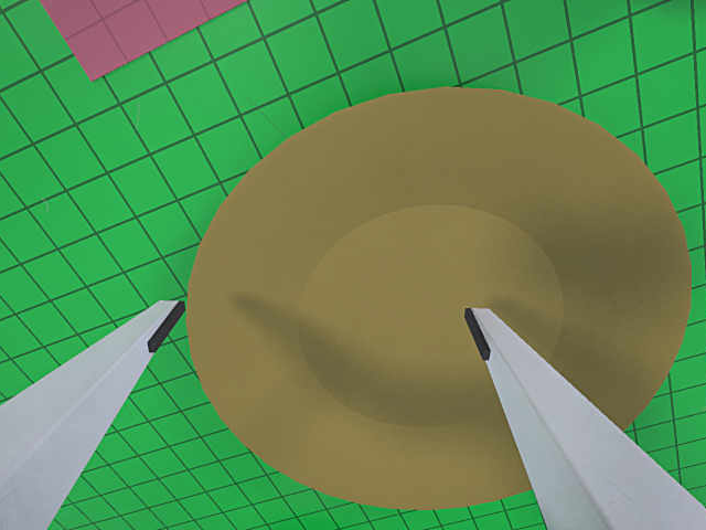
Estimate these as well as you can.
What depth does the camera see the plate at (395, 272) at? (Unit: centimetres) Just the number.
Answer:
21.4
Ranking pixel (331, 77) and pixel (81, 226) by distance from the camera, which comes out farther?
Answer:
pixel (81, 226)
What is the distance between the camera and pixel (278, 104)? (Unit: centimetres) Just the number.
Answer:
18.5
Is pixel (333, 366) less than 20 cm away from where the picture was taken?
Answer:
no
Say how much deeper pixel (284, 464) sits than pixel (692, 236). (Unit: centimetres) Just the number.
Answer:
4.5
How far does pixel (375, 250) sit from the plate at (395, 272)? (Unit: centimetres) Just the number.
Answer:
1.5
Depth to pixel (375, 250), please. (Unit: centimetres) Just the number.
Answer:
20.9
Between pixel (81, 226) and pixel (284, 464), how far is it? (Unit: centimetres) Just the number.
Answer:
16.5
